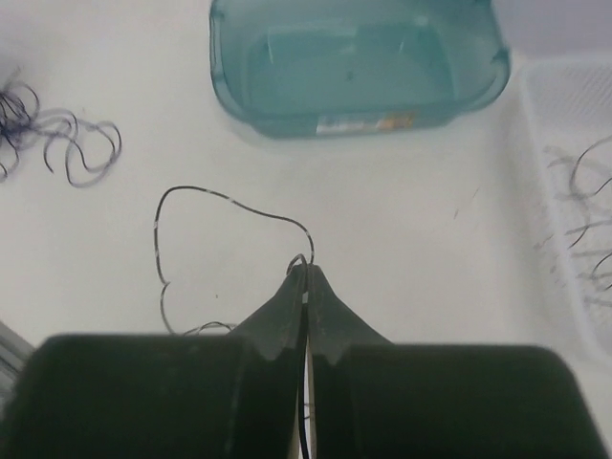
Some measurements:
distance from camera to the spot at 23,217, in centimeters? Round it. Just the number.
48
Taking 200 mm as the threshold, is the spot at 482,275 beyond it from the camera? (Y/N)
Y
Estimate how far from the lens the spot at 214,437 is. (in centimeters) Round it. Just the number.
3
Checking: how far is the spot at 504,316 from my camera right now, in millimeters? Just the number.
465
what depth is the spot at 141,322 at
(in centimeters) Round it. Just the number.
44
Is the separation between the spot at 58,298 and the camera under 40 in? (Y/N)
Y
